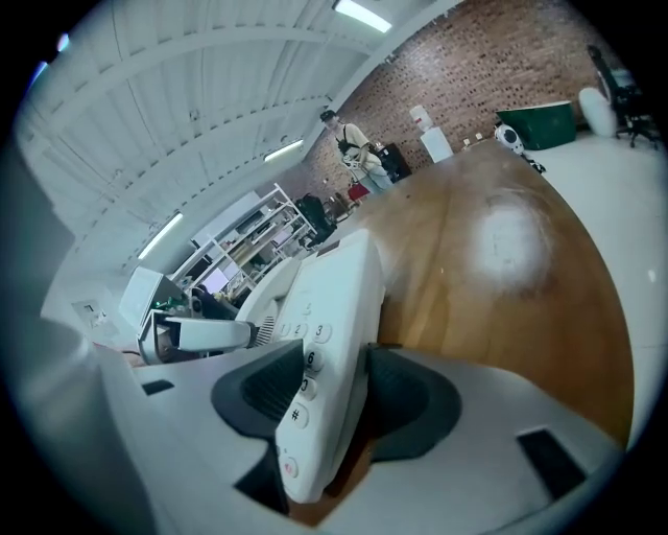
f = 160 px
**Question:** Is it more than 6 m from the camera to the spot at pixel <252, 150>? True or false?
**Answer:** false

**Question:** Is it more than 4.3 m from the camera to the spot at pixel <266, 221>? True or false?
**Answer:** false

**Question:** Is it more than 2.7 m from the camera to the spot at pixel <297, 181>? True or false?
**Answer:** true

